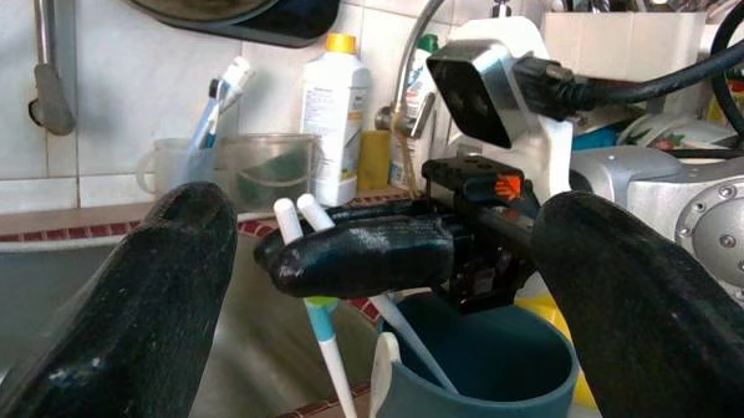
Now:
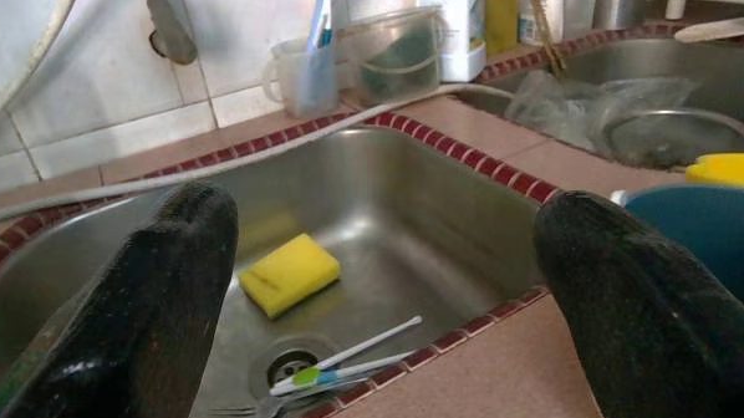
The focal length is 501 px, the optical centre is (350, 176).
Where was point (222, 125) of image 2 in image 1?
[84, 204]
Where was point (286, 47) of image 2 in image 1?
[169, 143]
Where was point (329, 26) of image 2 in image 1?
[213, 132]
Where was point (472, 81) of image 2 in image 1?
[339, 207]
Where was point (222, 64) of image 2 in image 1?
[99, 145]
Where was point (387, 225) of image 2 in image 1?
[235, 335]
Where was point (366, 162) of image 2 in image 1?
hidden
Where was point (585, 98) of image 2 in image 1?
hidden
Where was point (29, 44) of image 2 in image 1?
out of view
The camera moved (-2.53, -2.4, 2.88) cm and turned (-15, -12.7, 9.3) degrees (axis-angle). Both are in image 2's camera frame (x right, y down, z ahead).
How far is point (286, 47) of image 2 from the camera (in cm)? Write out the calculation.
Same point in image 1: (169, 143)
Lens distortion: small
Without the rotation = (169, 143) rotated by (15, 12.7, -9.3) degrees = (268, 33)
Disparity in x = 268 - 286 = -18 px
Pixels from centre = 268 - 350 = -82 px
Depth = (focal length × move right - pixels from centre × move ahead) / disparity = (501 × (-2.53) - (-82) × 2.88) / (-18) = (-1267.53 - (-236.16)) / (-18) = -1031.37 / (-18) = 57.3 cm
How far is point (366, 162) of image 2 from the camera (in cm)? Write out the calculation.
Same point in image 1: hidden, so can't triangulate
Depth by eye ≈ 56.6 cm
